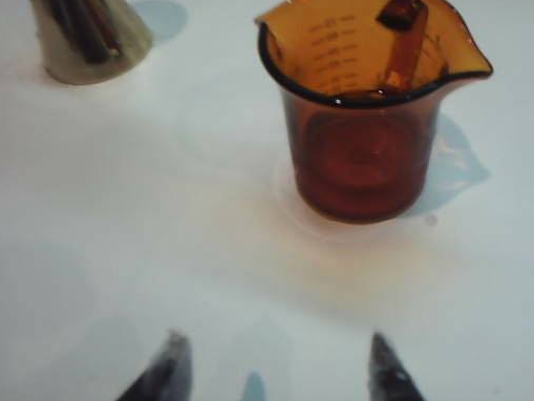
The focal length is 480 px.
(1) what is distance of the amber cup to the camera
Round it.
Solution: 13 cm
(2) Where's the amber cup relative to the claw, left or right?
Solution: right
